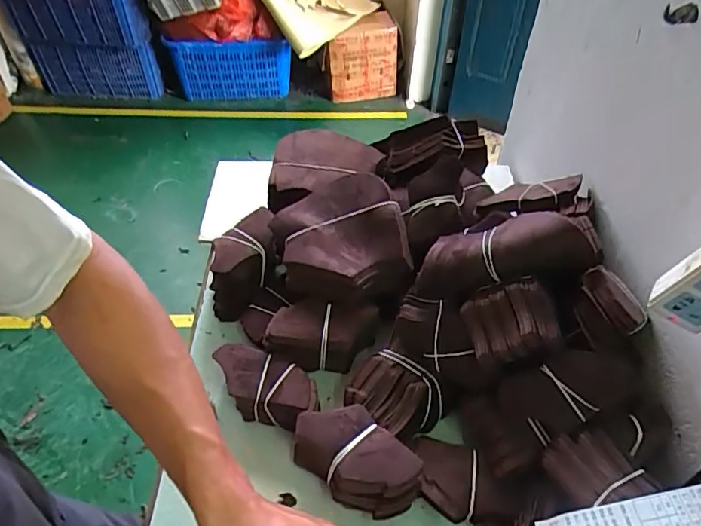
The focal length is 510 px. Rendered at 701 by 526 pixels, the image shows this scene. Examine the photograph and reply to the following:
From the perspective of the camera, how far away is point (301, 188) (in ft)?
2.585

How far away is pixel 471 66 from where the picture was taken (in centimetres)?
222.8

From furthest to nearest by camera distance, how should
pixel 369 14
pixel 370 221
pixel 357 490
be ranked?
pixel 369 14, pixel 370 221, pixel 357 490

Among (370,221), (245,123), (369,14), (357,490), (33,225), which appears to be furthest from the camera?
(245,123)

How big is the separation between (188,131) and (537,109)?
198.0 cm

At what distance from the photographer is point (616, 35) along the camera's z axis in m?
0.715

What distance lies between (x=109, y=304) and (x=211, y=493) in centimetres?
14.8

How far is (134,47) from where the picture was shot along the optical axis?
7.788 feet

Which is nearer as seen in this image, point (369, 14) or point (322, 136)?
point (322, 136)

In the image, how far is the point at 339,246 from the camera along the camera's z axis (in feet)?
2.255

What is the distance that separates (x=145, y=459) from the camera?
1.364 meters

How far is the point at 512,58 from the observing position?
2215 millimetres

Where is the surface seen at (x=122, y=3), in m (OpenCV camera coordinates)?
(-0.979, -1.115, 2.203)

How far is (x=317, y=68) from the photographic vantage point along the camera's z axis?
8.451 feet

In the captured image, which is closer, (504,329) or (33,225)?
(33,225)

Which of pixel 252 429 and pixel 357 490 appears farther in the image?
pixel 252 429

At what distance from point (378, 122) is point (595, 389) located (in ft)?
7.292

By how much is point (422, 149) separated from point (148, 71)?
211.1cm

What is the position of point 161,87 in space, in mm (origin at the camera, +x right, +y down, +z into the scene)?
(-936, -872, 2543)

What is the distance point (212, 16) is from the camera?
2272mm

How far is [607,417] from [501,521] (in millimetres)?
154

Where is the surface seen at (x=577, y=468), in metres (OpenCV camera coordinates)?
(0.215, 0.195, 0.487)

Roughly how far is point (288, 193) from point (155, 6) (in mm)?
1920
